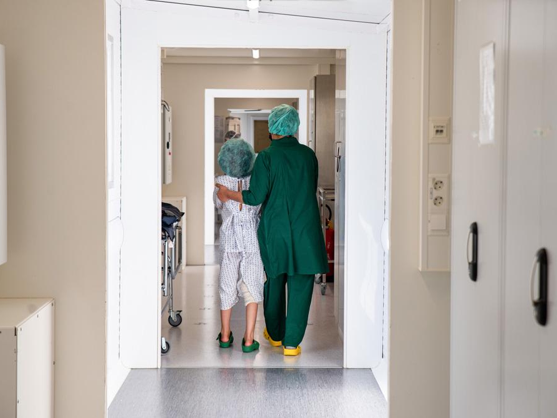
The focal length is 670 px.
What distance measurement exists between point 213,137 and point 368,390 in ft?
17.1

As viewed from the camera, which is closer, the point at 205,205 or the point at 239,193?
the point at 239,193

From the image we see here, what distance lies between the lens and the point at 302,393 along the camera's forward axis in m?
3.99

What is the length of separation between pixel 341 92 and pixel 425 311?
2297 millimetres

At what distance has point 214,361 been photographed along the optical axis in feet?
15.1

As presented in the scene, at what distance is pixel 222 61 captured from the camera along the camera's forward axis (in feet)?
26.5

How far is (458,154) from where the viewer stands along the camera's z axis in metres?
2.60

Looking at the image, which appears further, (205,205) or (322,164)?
(205,205)

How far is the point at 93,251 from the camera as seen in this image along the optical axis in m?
2.91

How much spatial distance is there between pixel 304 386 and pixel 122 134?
1.91m

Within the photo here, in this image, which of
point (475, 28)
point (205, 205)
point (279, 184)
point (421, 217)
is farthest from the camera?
point (205, 205)

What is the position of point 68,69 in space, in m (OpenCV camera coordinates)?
(-0.90, -0.60, 2.87)

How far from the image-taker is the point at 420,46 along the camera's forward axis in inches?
110

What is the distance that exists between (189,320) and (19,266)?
2.95 m

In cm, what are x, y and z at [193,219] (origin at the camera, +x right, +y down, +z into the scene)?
(-104, 13, 822)

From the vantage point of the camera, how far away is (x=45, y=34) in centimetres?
285

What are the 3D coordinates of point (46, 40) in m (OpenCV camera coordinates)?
(-0.99, -0.72, 2.85)

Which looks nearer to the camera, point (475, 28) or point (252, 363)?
point (475, 28)

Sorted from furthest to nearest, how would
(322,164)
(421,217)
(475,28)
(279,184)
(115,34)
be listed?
(322,164)
(279,184)
(115,34)
(421,217)
(475,28)

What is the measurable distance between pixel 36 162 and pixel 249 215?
85.6 inches

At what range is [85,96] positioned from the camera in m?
2.88

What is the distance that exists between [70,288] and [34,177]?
19.9 inches

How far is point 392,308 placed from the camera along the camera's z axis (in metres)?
2.88
